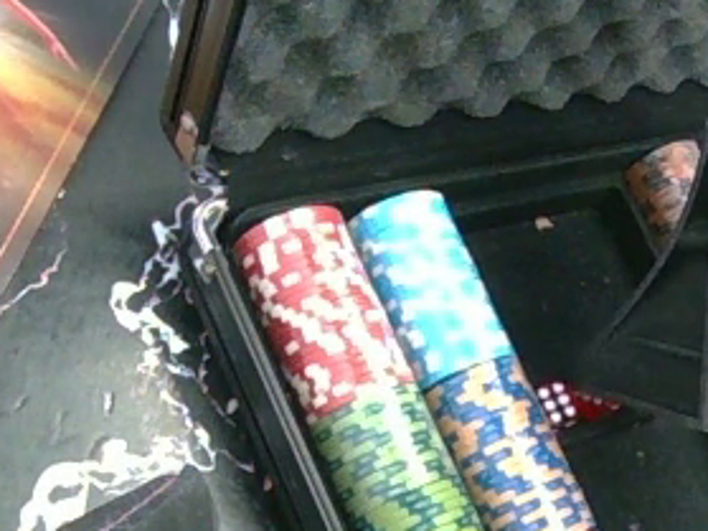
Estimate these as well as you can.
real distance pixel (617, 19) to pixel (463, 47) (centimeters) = 7.3
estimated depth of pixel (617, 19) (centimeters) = 43.6
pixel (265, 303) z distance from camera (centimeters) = 36.9
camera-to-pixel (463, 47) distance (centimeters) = 40.9
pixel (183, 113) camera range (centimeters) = 36.1
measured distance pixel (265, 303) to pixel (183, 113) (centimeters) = 6.4
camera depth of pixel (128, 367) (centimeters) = 37.8
